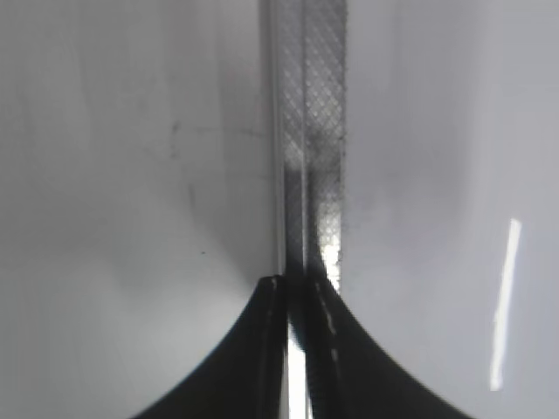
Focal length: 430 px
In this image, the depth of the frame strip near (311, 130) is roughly 10.7 centimeters.
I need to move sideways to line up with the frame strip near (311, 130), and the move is 0.6 centimeters right.
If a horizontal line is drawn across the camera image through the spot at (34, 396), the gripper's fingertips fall above it.
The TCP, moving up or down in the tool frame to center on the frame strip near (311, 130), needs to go 5.0 centimeters up.
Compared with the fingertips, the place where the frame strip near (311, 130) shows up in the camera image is higher.
